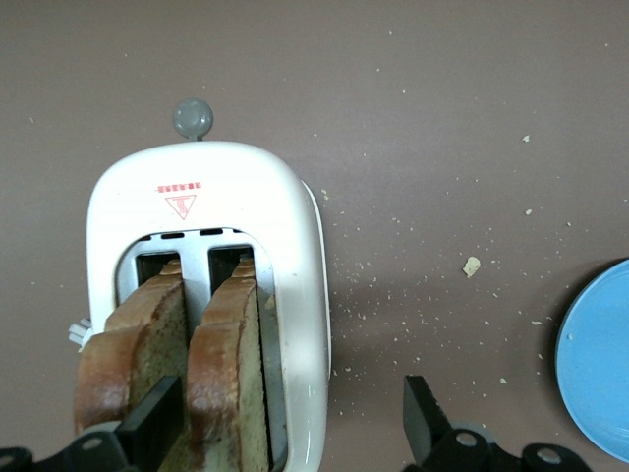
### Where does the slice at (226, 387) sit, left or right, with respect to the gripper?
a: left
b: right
a

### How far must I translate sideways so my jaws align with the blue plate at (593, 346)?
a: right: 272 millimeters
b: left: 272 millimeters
a

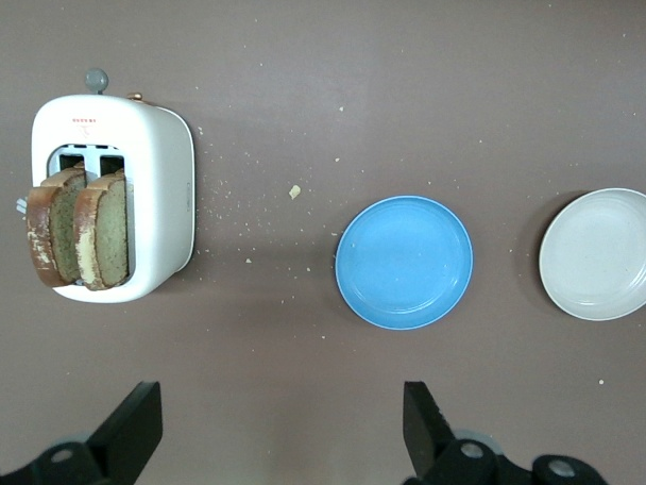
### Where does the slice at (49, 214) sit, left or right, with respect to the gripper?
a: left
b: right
a

